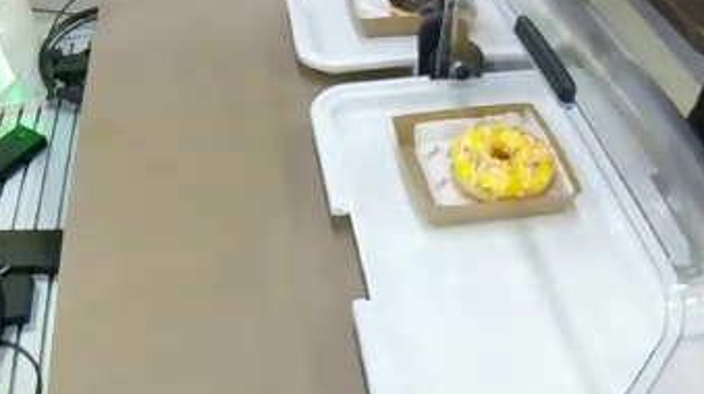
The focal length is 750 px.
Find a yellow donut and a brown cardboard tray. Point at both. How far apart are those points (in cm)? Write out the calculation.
Yellow donut: at (499, 158), depth: about 66.4 cm
Brown cardboard tray: at (439, 214), depth: about 63.2 cm
Gap in the image plane: about 8.2 cm
Depth gap = 66.4 - 63.2 = 3.2 cm
Total distance = sqrt(gap in the image plane^2 + depth gap^2) = sqrt(8.2^2 + 3.2^2) = 8.8 cm
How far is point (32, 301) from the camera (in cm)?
78.8
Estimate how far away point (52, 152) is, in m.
0.98
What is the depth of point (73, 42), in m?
1.12
